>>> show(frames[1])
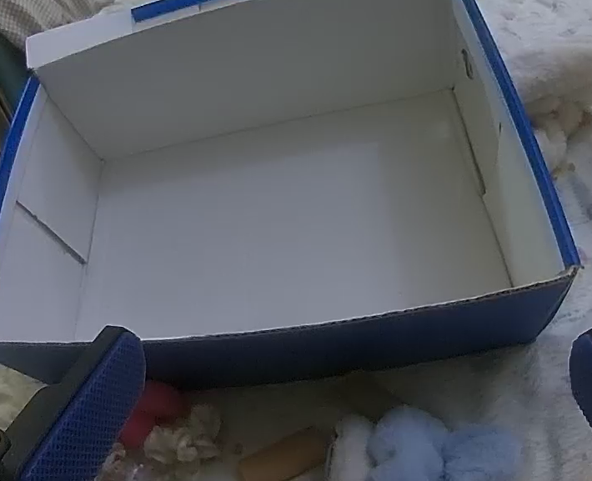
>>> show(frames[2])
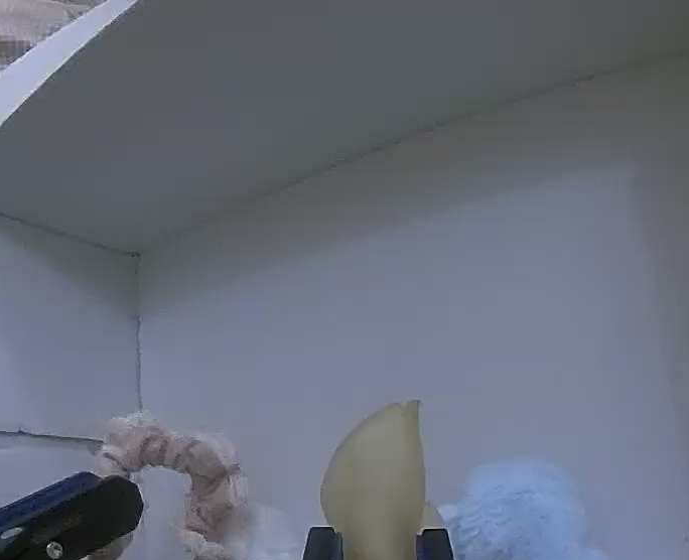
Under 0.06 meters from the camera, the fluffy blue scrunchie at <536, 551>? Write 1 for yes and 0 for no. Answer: 0
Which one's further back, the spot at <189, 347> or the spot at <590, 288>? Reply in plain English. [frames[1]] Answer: The spot at <590, 288>, I'd say.
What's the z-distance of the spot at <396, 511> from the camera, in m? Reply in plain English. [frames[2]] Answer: I'd say 0.122 meters.
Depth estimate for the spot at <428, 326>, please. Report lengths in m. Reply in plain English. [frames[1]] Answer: About 0.224 meters from the camera.
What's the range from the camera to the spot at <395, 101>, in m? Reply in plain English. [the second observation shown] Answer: Its depth is about 0.231 meters.
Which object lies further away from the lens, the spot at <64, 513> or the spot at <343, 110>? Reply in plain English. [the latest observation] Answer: The spot at <343, 110>, I'd say.
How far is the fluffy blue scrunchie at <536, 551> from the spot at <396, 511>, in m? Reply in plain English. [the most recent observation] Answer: Roughly 0.036 meters.
